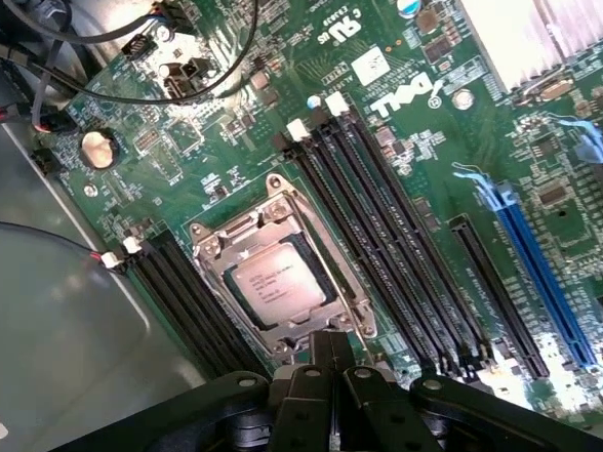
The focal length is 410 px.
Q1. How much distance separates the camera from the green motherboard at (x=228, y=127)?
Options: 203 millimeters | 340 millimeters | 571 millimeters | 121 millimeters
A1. 203 millimeters

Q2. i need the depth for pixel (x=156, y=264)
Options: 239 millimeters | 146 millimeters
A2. 239 millimeters

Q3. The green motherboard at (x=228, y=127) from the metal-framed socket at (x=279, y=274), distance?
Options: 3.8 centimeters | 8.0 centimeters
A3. 8.0 centimeters

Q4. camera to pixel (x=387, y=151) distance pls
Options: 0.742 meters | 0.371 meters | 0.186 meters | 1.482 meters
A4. 0.186 meters

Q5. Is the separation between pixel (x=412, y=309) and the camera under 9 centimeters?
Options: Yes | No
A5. No

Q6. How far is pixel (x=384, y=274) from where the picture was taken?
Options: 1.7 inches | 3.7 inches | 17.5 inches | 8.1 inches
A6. 8.1 inches

